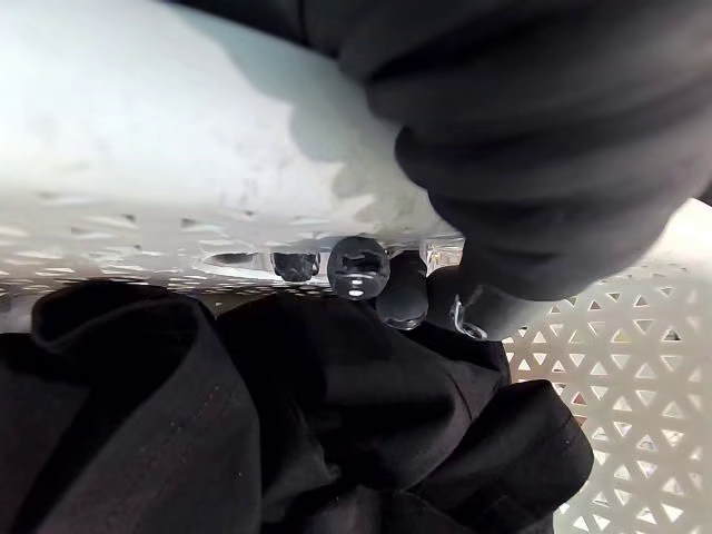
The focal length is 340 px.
Operator: depth of the surface at 355,49
Answer in a sentence.
Robot: Relative to the camera, the surface at 355,49 sits at a depth of 4.4 cm.
Operator: what is distance of the surface at 593,274 to the camera
Answer in a sentence.
Robot: The surface at 593,274 has a depth from the camera of 6.1 cm.
Operator: Where along the depth axis is the surface at 662,218, counting from the camera? Answer in a sentence.
Robot: The range from the camera to the surface at 662,218 is 5.4 cm.
Operator: Order the surface at 506,249 and the surface at 666,237 by distance to the camera: which is closest? Answer in a sentence.
Robot: Of the surface at 506,249 and the surface at 666,237, the one in front from the camera's view is the surface at 506,249.
Operator: Please determine how far apart the surface at 135,115 and the surface at 151,444 are. Answer in a sentence.
Robot: The real-world distance between the surface at 135,115 and the surface at 151,444 is approximately 5.5 cm.
Operator: please estimate depth for the surface at 135,115
Answer in a sentence.
Robot: The camera is separated from the surface at 135,115 by 4.3 cm.
Operator: Find the distance between the surface at 151,444 and the camera. Answer in a sentence.
Robot: The range from the camera to the surface at 151,444 is 6.2 cm.
